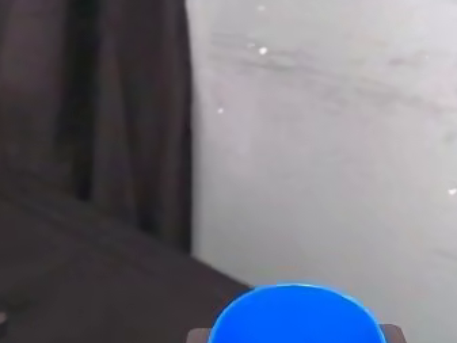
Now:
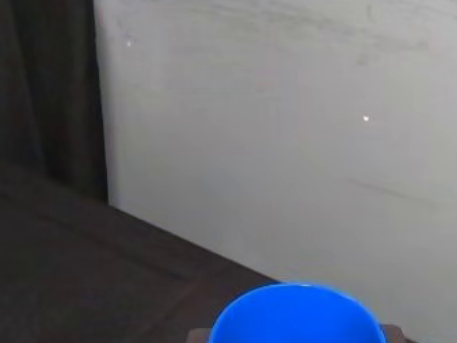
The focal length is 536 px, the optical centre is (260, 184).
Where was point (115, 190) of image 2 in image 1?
[198, 242]
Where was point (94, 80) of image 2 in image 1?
[187, 143]
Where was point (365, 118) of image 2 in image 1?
[450, 191]
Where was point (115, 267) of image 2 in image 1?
hidden
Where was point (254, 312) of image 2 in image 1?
moved
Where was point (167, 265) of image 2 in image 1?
hidden
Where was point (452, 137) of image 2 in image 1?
out of view
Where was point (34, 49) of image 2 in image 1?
[136, 114]
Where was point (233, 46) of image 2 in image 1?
[323, 118]
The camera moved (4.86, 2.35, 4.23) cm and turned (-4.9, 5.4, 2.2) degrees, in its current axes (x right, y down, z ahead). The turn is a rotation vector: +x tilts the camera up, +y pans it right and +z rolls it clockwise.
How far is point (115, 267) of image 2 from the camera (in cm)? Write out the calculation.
Match in image 1: hidden, so can't triangulate
Depth ≈ 44.1 cm
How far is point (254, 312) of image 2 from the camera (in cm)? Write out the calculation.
Match in image 1: it moved, so can't triangulate
Depth ≈ 18.1 cm
